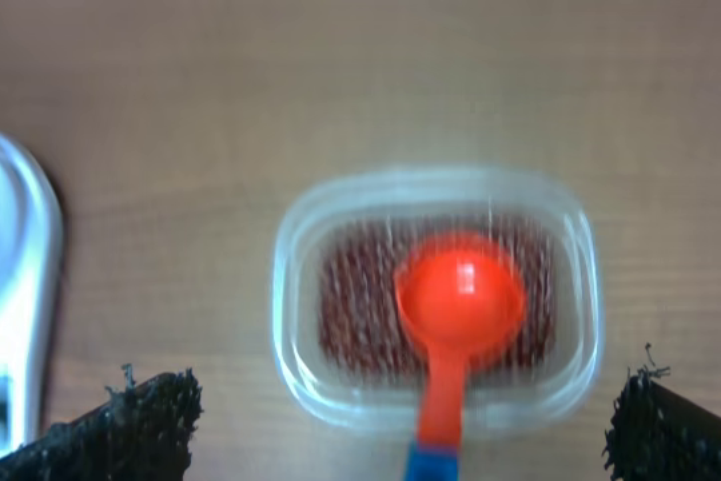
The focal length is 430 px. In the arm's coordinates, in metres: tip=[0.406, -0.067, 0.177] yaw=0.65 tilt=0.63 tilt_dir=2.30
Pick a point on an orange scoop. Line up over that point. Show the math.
Orange scoop: at (459, 282)
Going straight down, the gripper lands at: (423, 360)
Offset right in the image ≈ 0.018 m
Offset up in the image ≈ 0.037 m
Image right, in the arm's axes = (cos(yaw), sin(yaw)) = (cos(0.65), sin(0.65)) = (0.796, 0.605)
Image up, in the arm's axes = (-sin(yaw), cos(yaw)) = (-0.605, 0.796)
Move = offset right × image right + offset up × image up = 0.018 × (0.796, 0.605) + 0.037 × (-0.605, 0.796) = (-0.008, 0.040) m
Target = tip + move = (0.406, -0.067) + (-0.008, 0.040) = (0.398, -0.027) m
Length of the move = √((-0.008)² + 0.040²) = 0.041 m
Lined up before the move (within 0.02 m)? 0.041 ≥ 0.02, so no
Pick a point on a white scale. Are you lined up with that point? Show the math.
White scale: at (23, 214)
Going straight down, the gripper lands at: (423, 360)
Offset right in the image ≈ -0.262 m
Offset up in the image ≈ 0.083 m
Image right, in the arm's axes = (cos(yaw), sin(yaw)) = (cos(0.65), sin(0.65)) = (0.796, 0.605)
Image up, in the arm's axes = (-sin(yaw), cos(yaw)) = (-0.605, 0.796)
Move = offset right × image right + offset up × image up = -0.262 × (0.796, 0.605) + 0.083 × (-0.605, 0.796) = (-0.259, -0.092) m
Target = tip + move = (0.406, -0.067) + (-0.259, -0.092) = (0.147, -0.159) m
Length of the move = √((-0.259)² + (-0.092)²) = 0.275 m
Lined up (within 0.02 m)? 0.275 ≥ 0.02, so no
